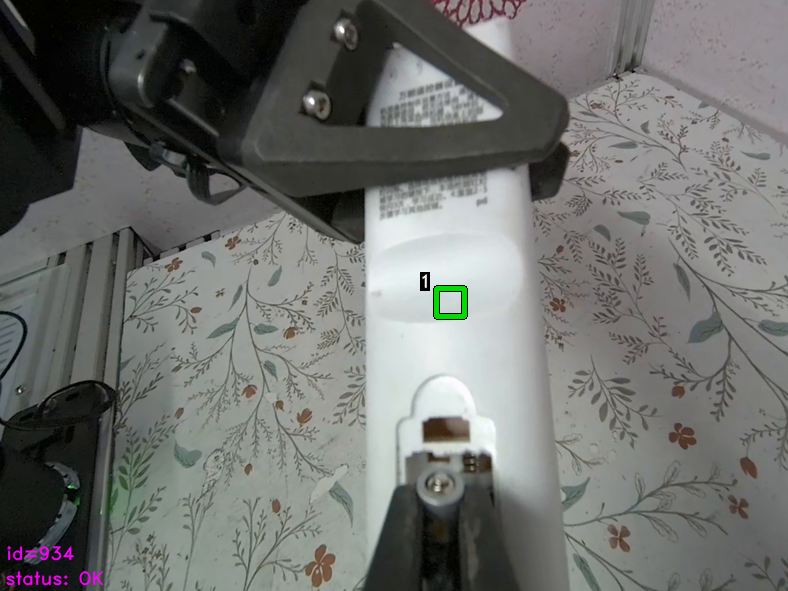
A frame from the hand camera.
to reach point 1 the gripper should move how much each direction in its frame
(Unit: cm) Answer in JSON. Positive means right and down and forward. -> {"right_cm": 0.4, "down_cm": -2.9, "forward_cm": 3.3}
